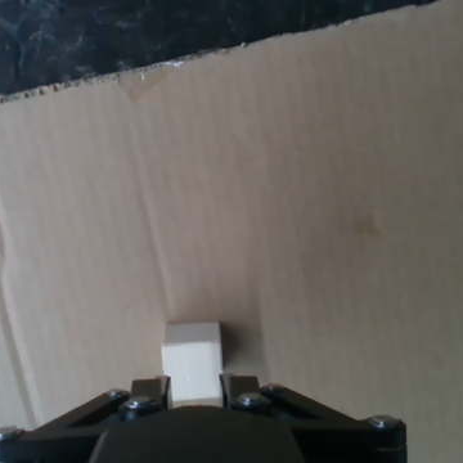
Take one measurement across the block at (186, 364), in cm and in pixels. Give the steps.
Physical size ≈ 3.1 cm
Endpoints: (162, 366), (222, 362)
Size in the image = √((222 - 162)² + (366 - 362)²) = 60 px
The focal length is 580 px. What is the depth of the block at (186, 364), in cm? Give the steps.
Distance = focal length · physical size / size in the image = 580 · 3.1 / 60 = 30.0 cm
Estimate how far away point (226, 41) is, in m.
0.298
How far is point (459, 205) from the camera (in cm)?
30.9
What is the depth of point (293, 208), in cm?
30.9
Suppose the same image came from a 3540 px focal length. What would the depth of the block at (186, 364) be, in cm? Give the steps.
Distance = focal length · physical size / size in the image = 3540 · 3.1 / 60 = 182.9 cm
